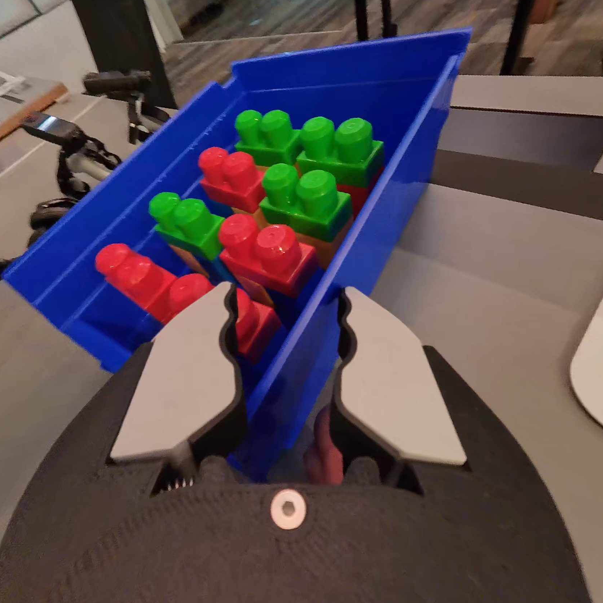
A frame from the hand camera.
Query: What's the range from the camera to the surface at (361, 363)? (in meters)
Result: About 0.086 m
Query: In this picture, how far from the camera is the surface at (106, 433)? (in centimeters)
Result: About 6.3 cm
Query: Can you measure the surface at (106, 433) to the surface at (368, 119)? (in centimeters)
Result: About 29.8 cm
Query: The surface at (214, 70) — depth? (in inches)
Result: About 115.5 in
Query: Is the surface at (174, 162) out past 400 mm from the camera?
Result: No
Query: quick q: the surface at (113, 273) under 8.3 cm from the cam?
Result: No
